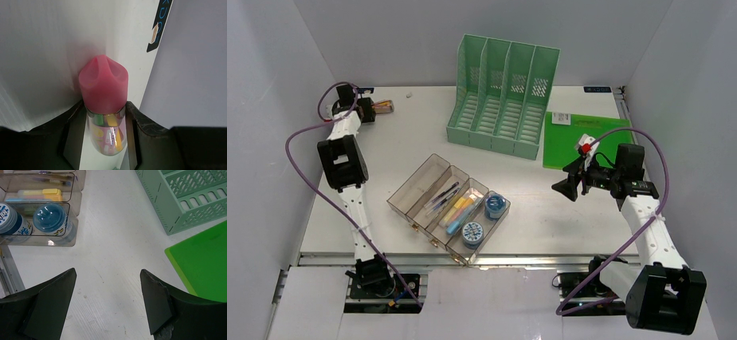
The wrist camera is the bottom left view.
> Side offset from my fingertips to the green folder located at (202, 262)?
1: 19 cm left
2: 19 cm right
2
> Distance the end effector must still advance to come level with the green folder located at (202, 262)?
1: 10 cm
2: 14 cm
1
